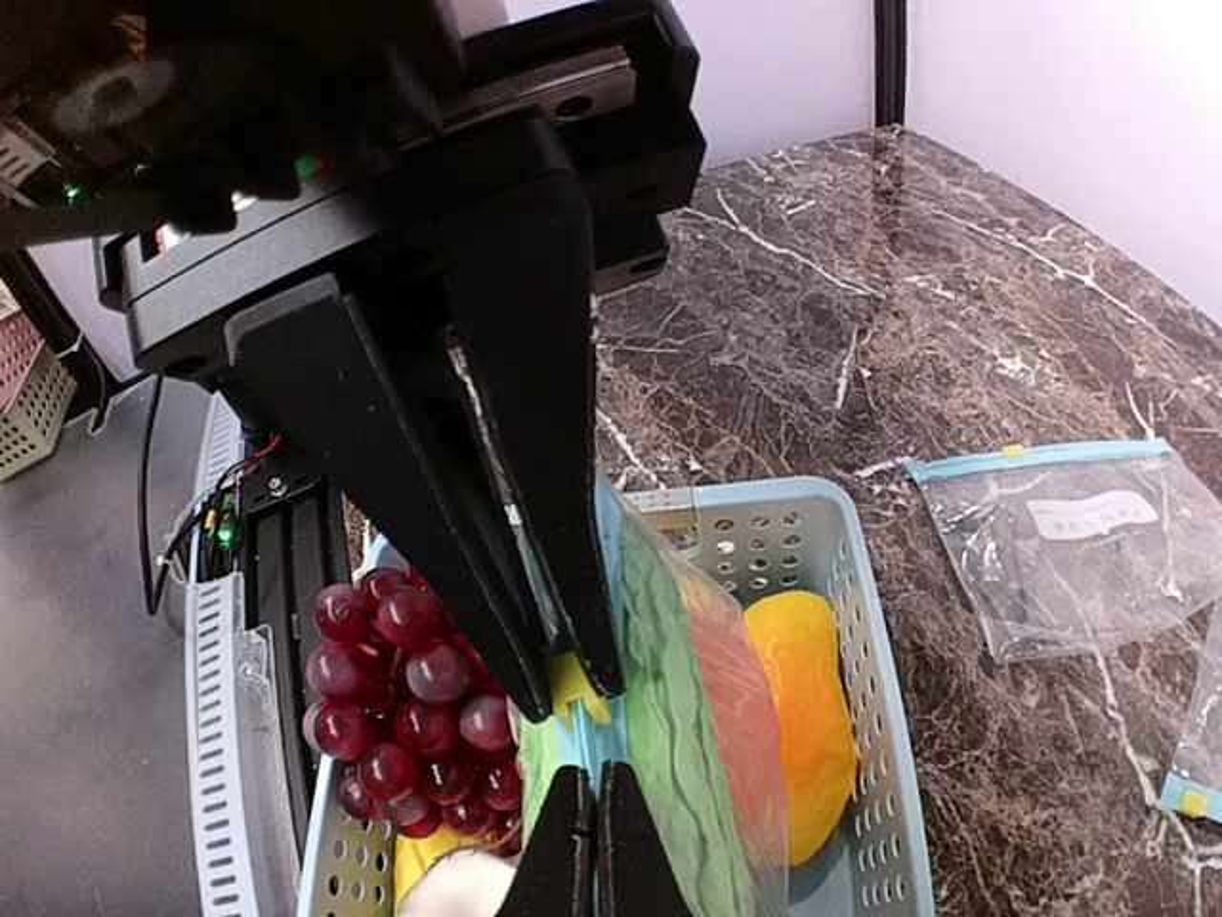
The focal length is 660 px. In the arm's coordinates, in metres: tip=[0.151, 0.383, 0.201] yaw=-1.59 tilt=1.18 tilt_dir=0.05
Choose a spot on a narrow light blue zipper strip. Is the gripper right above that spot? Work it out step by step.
Narrow light blue zipper strip: at (1110, 449)
Where the gripper would land: (672, 882)
Error right in the image ≈ 0.298 m
Error up in the image ≈ 0.199 m
Image right, in the arm's axes = (cos(yaw), sin(yaw)) = (cos(-1.59), sin(-1.59)) = (-0.019, -1.000)
Image up, in the arm's axes = (-sin(yaw), cos(yaw)) = (1.000, -0.019)
Move = error right × image right + error up × image up = 0.298 × (-0.019, -1.000) + 0.199 × (1.000, -0.019) = (0.193, -0.302) m
Target = tip + move = (0.151, 0.383) + (0.193, -0.302) = (0.344, 0.081) m
Distance to move = √(0.193² + (-0.302)²) = 0.358 m
Lined up (within 0.02 m)? 0.358 ≥ 0.02, so no
